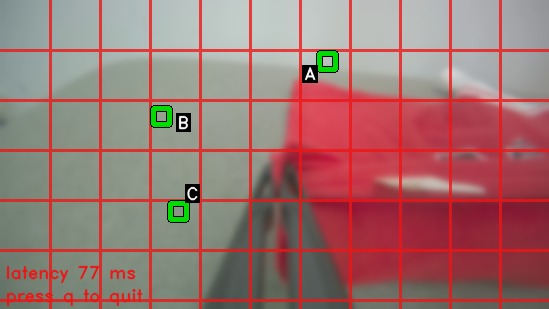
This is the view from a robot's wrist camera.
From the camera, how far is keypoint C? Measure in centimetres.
14.3 centimeters.
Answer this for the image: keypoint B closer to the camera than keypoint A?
Yes.
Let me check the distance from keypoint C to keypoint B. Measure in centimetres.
12.2 centimeters.
